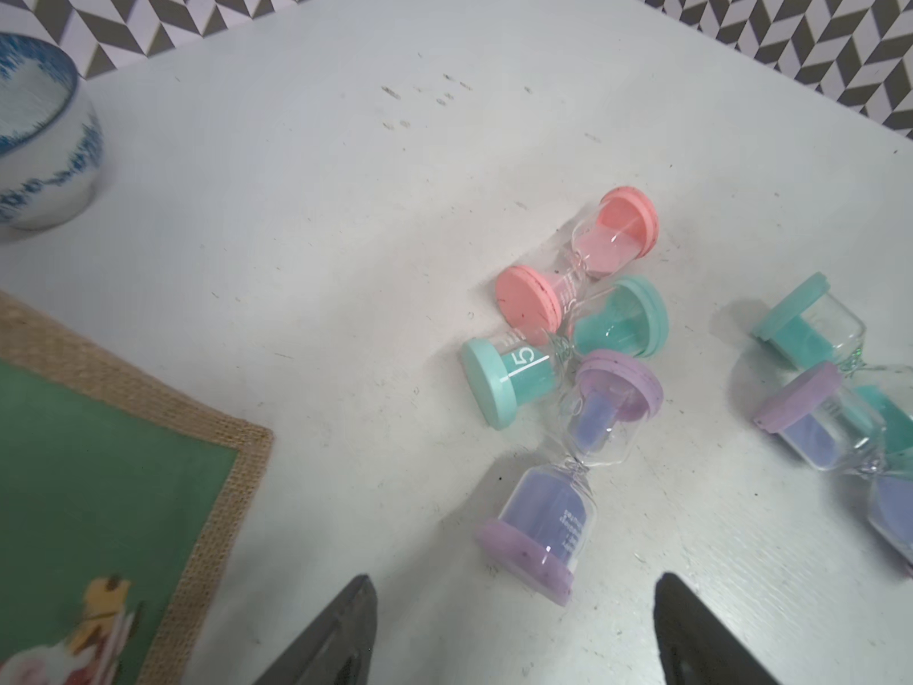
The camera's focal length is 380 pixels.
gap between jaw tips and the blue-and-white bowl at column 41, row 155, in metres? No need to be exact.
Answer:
0.33 m.
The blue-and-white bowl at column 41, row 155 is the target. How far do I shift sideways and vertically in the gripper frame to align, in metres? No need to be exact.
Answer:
Left: 0.26 m, then up: 0.09 m.
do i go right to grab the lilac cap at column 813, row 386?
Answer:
Yep.
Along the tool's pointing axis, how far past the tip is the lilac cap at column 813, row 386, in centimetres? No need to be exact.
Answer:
10 cm.
